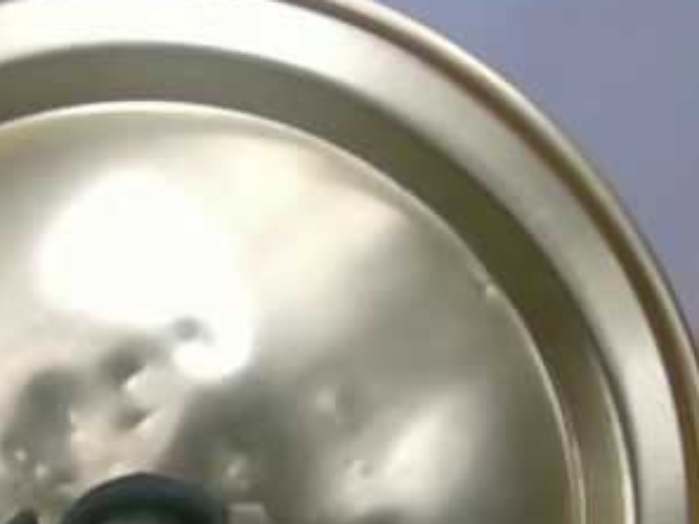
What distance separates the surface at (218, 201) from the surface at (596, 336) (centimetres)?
Around 6.2 centimetres, point to point.

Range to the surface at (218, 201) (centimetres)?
I'd estimate 14.5 centimetres.

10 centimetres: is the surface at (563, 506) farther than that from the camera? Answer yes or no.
yes

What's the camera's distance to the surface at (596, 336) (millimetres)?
Roughly 146 millimetres.

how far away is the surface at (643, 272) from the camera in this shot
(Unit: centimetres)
Estimated at 14.6 centimetres.

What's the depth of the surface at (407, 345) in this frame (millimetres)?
Maybe 149 millimetres.

